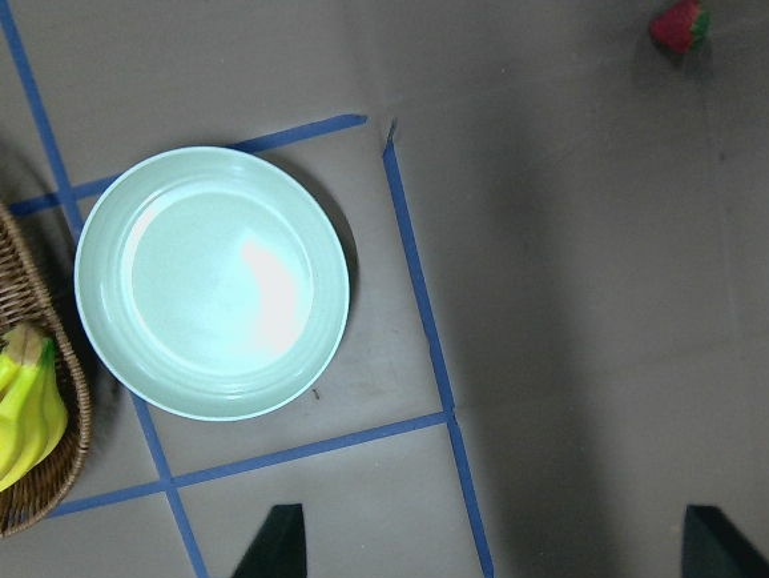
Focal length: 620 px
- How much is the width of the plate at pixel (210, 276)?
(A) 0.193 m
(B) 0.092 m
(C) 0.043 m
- (A) 0.193 m
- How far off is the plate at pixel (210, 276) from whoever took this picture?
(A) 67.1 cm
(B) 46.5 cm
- (B) 46.5 cm
